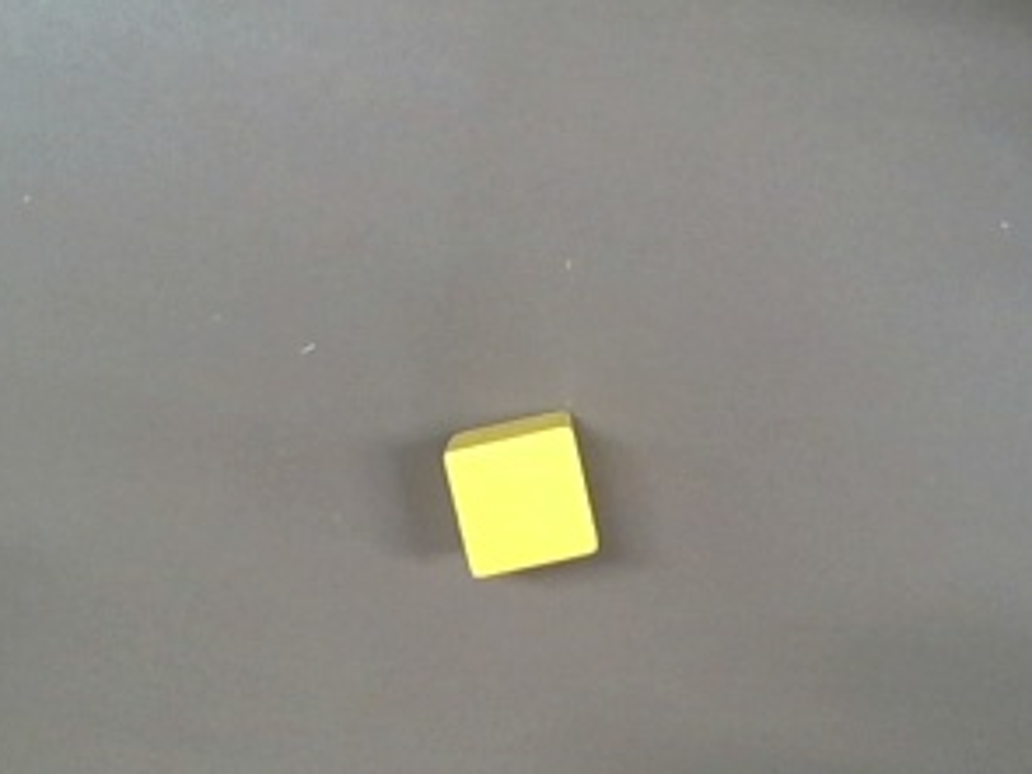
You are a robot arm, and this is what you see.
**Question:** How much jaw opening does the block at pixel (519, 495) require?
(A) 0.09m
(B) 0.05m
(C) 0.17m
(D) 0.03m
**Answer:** B

